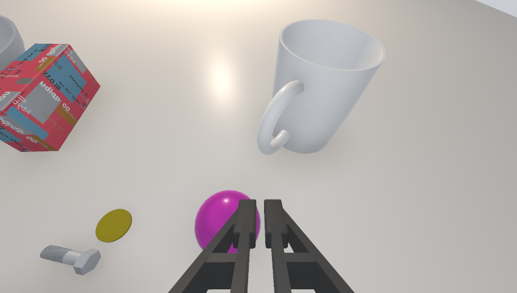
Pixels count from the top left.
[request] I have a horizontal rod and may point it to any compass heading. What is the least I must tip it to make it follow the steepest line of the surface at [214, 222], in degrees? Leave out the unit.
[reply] 22
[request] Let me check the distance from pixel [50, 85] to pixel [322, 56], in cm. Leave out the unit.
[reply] 24.7
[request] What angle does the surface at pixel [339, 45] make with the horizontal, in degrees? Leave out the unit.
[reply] 90
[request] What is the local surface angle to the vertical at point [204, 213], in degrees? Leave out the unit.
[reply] 51
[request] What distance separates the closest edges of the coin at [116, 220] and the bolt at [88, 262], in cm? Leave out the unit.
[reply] 0.6
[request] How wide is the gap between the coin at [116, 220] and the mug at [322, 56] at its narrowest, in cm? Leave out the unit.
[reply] 10.9
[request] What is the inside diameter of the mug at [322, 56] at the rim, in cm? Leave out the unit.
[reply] 7.0
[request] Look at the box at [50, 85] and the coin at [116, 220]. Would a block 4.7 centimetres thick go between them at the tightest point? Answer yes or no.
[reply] yes
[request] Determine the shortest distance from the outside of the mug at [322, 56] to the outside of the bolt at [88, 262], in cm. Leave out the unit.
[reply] 12.6
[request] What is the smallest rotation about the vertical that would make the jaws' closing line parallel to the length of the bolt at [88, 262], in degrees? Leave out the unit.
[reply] 11
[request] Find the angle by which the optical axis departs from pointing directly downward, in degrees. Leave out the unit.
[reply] 36
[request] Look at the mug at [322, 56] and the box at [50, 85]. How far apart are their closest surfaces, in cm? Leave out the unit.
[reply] 18.1
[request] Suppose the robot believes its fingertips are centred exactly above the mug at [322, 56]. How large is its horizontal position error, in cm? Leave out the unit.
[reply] 11.7
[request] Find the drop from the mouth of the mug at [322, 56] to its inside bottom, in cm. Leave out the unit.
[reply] 9.0
